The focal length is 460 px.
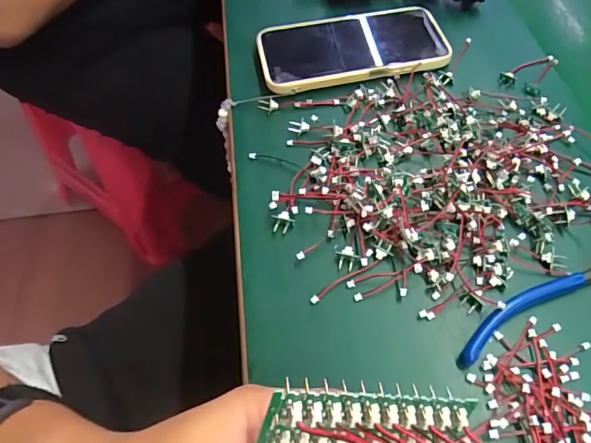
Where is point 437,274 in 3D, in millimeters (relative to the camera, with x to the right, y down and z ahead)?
(94, 34, 304)

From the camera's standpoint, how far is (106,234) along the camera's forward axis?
120.0cm

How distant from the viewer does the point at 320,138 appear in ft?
1.211

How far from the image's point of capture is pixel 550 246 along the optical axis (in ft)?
1.003

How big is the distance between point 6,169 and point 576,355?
4.627 feet

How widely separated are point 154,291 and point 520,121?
39.0cm

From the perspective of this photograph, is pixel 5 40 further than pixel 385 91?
Yes

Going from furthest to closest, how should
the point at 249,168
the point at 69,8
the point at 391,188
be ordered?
the point at 69,8
the point at 249,168
the point at 391,188

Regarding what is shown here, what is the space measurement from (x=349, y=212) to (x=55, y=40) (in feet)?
1.681

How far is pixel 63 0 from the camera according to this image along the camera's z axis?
1.880 ft

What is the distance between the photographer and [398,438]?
0.589 ft

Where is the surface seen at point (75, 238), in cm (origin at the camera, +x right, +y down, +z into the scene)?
(-53.7, 3.6, 120.3)

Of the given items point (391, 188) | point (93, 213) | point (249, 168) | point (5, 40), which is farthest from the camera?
point (93, 213)

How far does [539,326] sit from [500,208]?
82 millimetres

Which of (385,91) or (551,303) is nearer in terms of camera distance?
(551,303)

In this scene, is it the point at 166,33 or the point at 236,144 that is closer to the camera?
the point at 236,144

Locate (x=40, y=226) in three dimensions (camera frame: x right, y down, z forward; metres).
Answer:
(-0.625, 0.006, 1.211)

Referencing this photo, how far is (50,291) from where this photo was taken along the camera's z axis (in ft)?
3.925

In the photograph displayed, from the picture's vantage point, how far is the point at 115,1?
24.25 inches

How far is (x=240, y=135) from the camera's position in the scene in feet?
1.261

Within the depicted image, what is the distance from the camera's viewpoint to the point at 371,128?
0.363 meters

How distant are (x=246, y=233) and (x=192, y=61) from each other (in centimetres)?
39.9

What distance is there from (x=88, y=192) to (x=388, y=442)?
0.983 m
